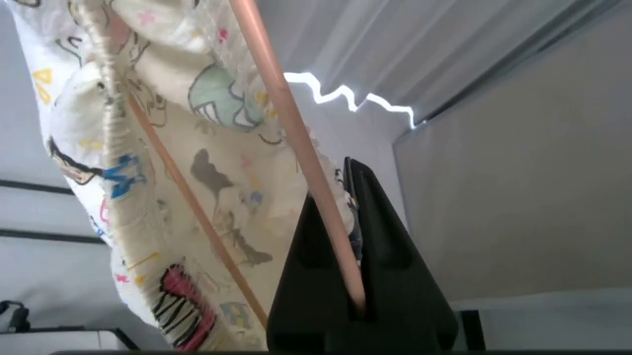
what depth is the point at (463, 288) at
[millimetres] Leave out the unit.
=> 1237
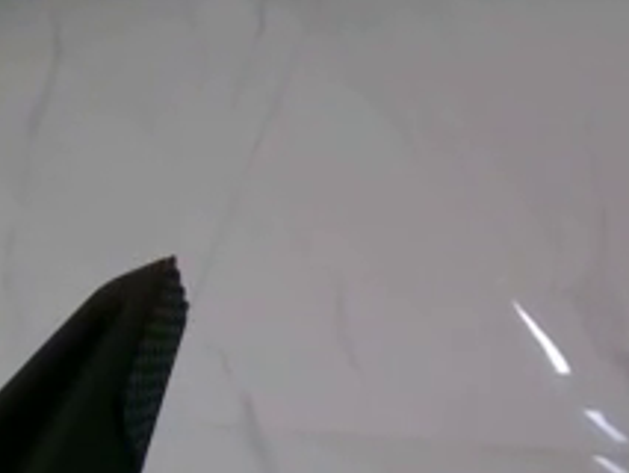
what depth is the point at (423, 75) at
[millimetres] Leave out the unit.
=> 1252
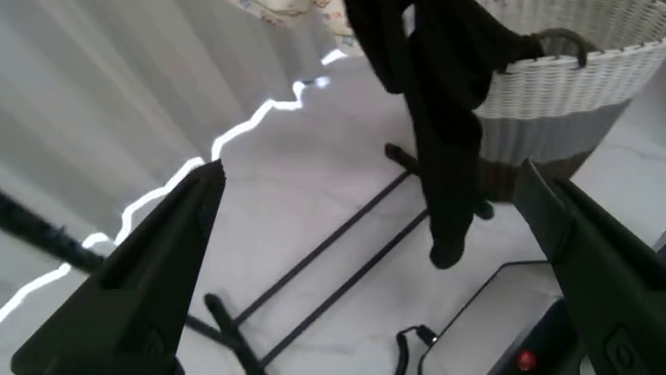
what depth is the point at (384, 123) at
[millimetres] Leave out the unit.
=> 1363
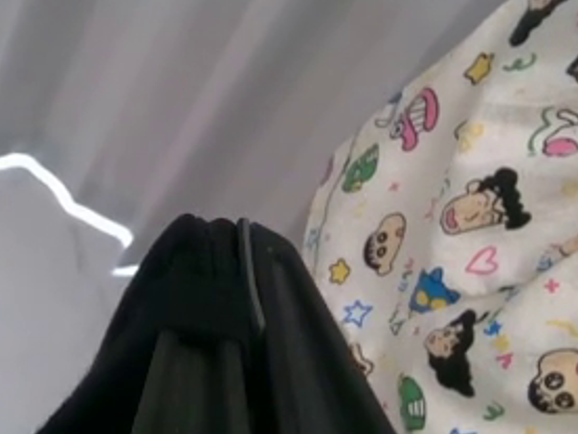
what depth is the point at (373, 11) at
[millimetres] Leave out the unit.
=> 1154
